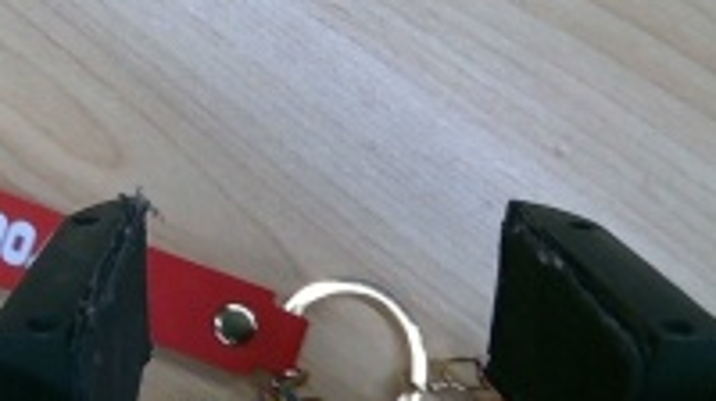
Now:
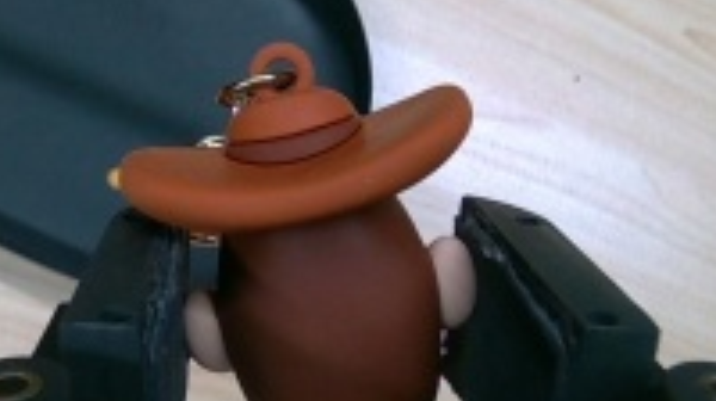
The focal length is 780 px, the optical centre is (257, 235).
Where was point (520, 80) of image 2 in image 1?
out of view
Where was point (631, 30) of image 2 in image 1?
out of view
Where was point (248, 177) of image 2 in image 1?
moved
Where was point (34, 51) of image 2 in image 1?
out of view
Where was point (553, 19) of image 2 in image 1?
out of view
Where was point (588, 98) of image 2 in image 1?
out of view
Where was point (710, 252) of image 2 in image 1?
out of view
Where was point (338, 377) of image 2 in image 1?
moved
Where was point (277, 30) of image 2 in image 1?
out of view
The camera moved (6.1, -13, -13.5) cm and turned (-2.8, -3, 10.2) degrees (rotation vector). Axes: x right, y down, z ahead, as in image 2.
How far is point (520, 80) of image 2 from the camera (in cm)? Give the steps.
Match in image 1: out of view, so can't triangulate
Depth ≈ 31.2 cm
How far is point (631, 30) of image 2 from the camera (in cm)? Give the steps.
Match in image 1: out of view, so can't triangulate
Depth ≈ 31.7 cm
